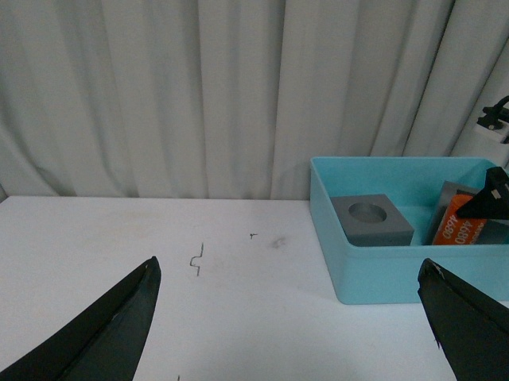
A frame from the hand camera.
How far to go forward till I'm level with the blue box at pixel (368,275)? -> 193 mm in the pointing direction.
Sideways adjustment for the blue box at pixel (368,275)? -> It's 123 mm right.
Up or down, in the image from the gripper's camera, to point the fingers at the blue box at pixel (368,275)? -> I'd say down.
